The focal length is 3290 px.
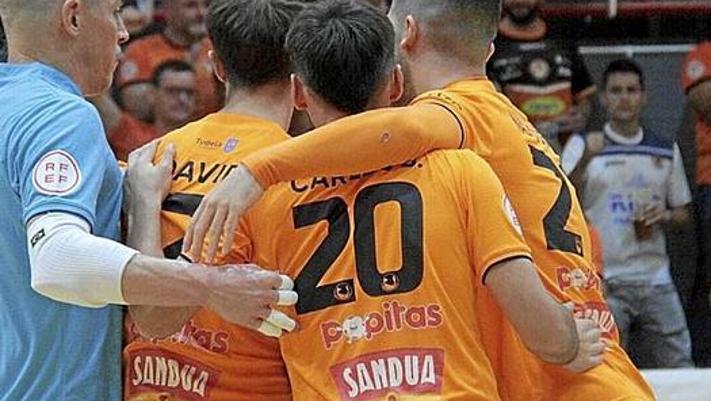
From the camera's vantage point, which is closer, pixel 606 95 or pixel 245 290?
pixel 245 290

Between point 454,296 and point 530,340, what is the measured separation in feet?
0.76

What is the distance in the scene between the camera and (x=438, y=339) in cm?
763

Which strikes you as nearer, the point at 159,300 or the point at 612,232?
the point at 159,300

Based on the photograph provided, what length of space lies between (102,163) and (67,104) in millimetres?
163

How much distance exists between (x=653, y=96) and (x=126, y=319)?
13.1 m

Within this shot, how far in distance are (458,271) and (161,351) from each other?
0.94 metres

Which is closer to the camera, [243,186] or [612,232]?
[243,186]

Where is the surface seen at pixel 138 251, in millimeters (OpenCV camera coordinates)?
(-505, 118, 7661)

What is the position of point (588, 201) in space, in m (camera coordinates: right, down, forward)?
(1.37, 0.00, 19.48)

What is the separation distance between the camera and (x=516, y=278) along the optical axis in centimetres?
767

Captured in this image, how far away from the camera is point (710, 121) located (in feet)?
65.8

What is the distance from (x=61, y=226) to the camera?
7.16 m

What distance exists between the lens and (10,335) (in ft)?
25.1

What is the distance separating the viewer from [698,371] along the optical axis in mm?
15066

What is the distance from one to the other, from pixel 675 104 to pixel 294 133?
9870mm

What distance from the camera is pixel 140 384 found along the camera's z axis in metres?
8.39

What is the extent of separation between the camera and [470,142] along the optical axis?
8495 mm

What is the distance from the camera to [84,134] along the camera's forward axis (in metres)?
7.53

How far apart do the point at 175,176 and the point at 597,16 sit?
1374 centimetres

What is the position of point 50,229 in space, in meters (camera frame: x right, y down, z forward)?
(-0.66, 0.06, 7.15)
